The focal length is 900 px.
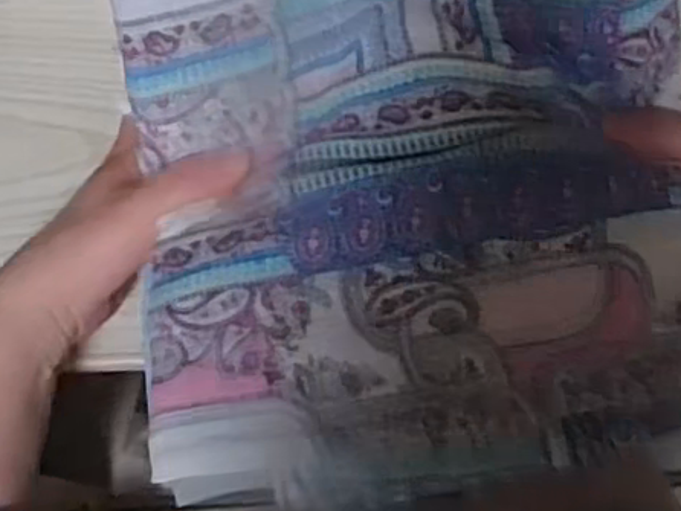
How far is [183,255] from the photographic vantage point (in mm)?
379

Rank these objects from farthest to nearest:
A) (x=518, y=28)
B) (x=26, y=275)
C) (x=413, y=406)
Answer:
(x=26, y=275) → (x=518, y=28) → (x=413, y=406)

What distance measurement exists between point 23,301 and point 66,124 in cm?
13.2

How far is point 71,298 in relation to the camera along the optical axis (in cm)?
41.8

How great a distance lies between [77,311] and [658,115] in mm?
281

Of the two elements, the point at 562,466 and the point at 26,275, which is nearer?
the point at 562,466

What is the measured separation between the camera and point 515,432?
1.126 ft

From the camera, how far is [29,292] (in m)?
0.411

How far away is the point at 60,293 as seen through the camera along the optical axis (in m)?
0.415

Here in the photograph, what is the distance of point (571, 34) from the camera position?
14.67 inches

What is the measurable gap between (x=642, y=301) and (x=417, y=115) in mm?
122

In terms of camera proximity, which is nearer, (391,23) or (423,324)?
(423,324)

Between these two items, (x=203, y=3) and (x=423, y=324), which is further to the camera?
(x=203, y=3)

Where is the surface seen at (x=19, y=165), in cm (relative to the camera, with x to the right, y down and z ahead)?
(-16.8, -4.9, 49.6)

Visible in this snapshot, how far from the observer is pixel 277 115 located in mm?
398

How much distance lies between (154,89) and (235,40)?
0.040m

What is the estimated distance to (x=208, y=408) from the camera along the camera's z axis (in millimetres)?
349

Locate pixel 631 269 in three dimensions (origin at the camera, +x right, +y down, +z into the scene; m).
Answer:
(0.113, 0.006, 0.343)

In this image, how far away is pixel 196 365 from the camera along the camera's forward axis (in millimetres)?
352

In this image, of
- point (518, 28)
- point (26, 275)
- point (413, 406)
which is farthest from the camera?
point (26, 275)

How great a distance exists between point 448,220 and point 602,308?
0.069 m

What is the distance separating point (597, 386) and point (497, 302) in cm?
5.0

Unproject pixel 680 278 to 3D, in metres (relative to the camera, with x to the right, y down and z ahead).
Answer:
(0.135, 0.009, 0.348)
